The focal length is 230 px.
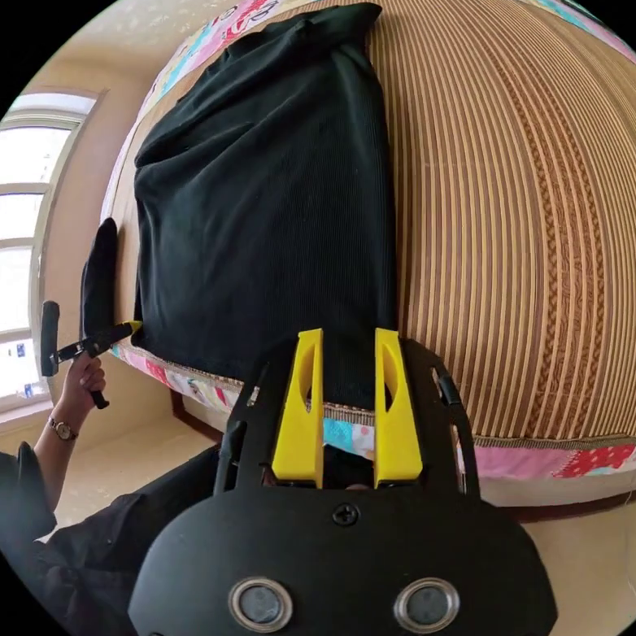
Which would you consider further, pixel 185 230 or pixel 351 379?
pixel 185 230

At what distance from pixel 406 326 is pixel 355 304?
4.5cm

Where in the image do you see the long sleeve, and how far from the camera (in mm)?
(264, 193), 226 mm

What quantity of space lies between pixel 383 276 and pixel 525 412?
6.31 inches

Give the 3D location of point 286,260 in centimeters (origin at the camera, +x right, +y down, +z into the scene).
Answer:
(-3.0, -5.5, 21.6)

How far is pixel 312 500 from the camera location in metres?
0.045

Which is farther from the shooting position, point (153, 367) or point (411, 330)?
point (153, 367)

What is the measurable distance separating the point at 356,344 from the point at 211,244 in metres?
0.228

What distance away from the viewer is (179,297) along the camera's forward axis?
325 mm

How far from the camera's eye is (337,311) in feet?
0.640

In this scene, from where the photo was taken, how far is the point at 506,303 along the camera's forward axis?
13.0cm

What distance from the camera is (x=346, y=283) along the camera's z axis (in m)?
0.189

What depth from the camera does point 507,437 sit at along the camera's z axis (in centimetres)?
12.6

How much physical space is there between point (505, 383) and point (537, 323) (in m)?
0.052

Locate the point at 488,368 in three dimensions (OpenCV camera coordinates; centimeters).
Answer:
(12.7, 3.5, 13.7)

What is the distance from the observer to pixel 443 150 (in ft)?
0.478

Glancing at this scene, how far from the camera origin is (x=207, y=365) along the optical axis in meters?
0.298

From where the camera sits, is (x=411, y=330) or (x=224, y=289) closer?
(x=411, y=330)
